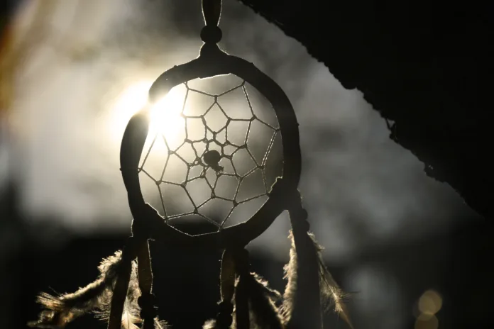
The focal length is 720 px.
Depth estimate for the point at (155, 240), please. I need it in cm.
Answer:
Close to 33.5 cm.
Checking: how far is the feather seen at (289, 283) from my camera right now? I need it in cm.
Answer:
It's 32.2 cm away.
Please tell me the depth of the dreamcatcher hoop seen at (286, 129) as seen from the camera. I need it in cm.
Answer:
Approximately 34.5 cm.
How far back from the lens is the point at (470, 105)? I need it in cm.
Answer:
Approximately 28.1 cm.
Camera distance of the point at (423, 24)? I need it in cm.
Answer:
Somewhere near 28.7 cm.
